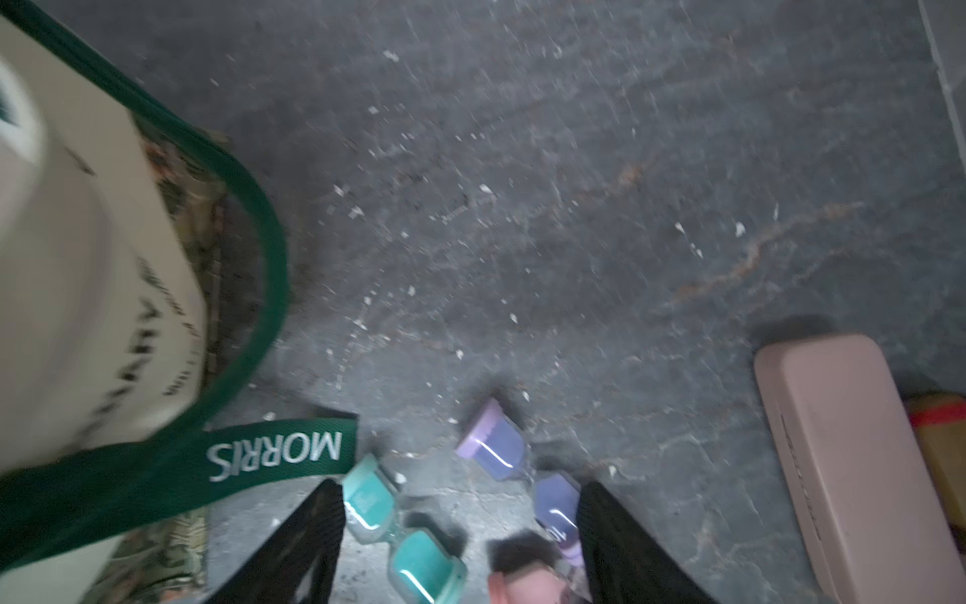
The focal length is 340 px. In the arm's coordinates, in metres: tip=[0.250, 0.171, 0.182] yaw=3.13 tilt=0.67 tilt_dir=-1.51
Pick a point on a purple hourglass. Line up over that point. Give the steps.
Purple hourglass: pixel (497, 452)
Spot straight below the gripper: (480, 428)
Offset right in the image ≈ 0.011 m
Offset up in the image ≈ -0.015 m
Image right, in the arm's axes = (cos(yaw), sin(yaw)) = (cos(3.13), sin(3.13)) = (-1.000, 0.012)
Image up, in the arm's axes = (-sin(yaw), cos(yaw)) = (-0.012, -1.000)
Move = offset right × image right + offset up × image up = 0.011 × (-1.000, 0.012) + (-0.015) × (-0.012, -1.000) = (-0.011, 0.015) m
New position = tip + move = (0.250, 0.171) + (-0.011, 0.015) = (0.239, 0.186) m
Length of the move = √((-0.011)² + 0.015²) = 0.019 m
Lined up before the move (within 0.02 m)? 0.019 < 0.02, so yes
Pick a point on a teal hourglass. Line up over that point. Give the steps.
Teal hourglass: pixel (400, 539)
Spot straight below the gripper: (480, 428)
Offset right in the image ≈ -0.059 m
Offset up in the image ≈ -0.078 m
Image right, in the arm's axes = (cos(yaw), sin(yaw)) = (cos(3.13), sin(3.13)) = (-1.000, 0.012)
Image up, in the arm's axes = (-sin(yaw), cos(yaw)) = (-0.012, -1.000)
Move = offset right × image right + offset up × image up = -0.059 × (-1.000, 0.012) + (-0.078) × (-0.012, -1.000) = (0.060, 0.077) m
New position = tip + move = (0.250, 0.171) + (0.060, 0.077) = (0.310, 0.248) m
Length of the move = √(0.060² + 0.077²) = 0.098 m
Lined up before the move (within 0.02 m)? 0.098 ≥ 0.02, so no
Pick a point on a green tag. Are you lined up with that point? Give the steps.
Green tag: pixel (277, 452)
Spot straight below the gripper: (480, 428)
Offset right in the image ≈ -0.138 m
Offset up in the image ≈ -0.018 m
Image right, in the arm's axes = (cos(yaw), sin(yaw)) = (cos(3.13), sin(3.13)) = (-1.000, 0.012)
Image up, in the arm's axes = (-sin(yaw), cos(yaw)) = (-0.012, -1.000)
Move = offset right × image right + offset up × image up = -0.138 × (-1.000, 0.012) + (-0.018) × (-0.012, -1.000) = (0.138, 0.016) m
New position = tip + move = (0.250, 0.171) + (0.138, 0.016) = (0.388, 0.187) m
Length of the move = √(0.138² + 0.016²) = 0.139 m
Lined up (within 0.02 m)? 0.139 ≥ 0.02, so no
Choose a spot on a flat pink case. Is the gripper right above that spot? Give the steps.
Flat pink case: pixel (847, 459)
Spot straight below the gripper: (480, 428)
Offset right in the image ≈ 0.237 m
Offset up in the image ≈ -0.016 m
Image right, in the arm's axes = (cos(yaw), sin(yaw)) = (cos(3.13), sin(3.13)) = (-1.000, 0.012)
Image up, in the arm's axes = (-sin(yaw), cos(yaw)) = (-0.012, -1.000)
Move = offset right × image right + offset up × image up = 0.237 × (-1.000, 0.012) + (-0.016) × (-0.012, -1.000) = (-0.237, 0.019) m
New position = tip + move = (0.250, 0.171) + (-0.237, 0.019) = (0.013, 0.190) m
Length of the move = √((-0.237)² + 0.019²) = 0.238 m
Lined up (within 0.02 m)? 0.238 ≥ 0.02, so no
